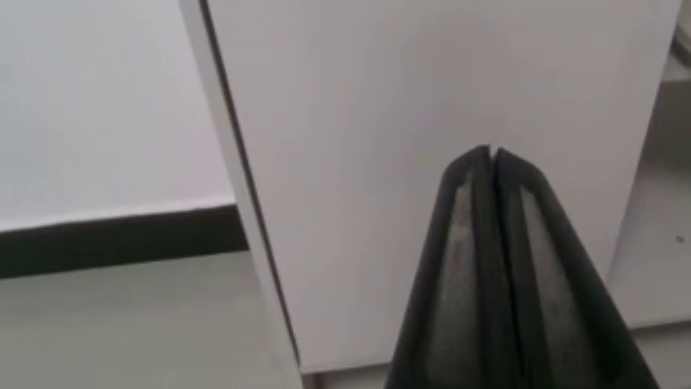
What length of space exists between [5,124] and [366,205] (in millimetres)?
464

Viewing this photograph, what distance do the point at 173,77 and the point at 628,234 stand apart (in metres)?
0.477

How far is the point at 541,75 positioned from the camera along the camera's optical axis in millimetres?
400

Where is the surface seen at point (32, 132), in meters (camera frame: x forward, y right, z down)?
(0.755, -0.318, -0.063)

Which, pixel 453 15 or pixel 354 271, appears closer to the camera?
pixel 453 15

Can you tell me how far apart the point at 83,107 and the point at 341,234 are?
38.7cm

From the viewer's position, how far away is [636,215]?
0.660m

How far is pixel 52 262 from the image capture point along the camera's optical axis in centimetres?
85.3

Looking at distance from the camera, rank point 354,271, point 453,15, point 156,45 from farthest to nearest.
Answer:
point 156,45, point 354,271, point 453,15

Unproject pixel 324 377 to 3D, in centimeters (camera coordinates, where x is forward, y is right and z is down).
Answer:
(71.7, -2.1, 18.8)

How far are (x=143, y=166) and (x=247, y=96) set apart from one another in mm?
434

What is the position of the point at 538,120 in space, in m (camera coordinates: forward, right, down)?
(0.424, 0.121, -0.047)

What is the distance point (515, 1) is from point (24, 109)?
552 millimetres

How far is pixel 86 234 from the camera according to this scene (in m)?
0.835

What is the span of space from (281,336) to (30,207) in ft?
1.364

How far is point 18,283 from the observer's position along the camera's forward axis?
864 mm

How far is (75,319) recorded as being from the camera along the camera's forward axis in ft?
2.685

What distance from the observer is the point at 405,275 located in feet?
1.670

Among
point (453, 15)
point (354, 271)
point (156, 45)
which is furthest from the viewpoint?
point (156, 45)

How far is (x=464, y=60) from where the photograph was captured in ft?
1.277

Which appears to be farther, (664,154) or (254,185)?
(664,154)

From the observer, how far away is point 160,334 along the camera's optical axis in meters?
0.795

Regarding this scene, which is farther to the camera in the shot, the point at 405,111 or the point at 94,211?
the point at 94,211
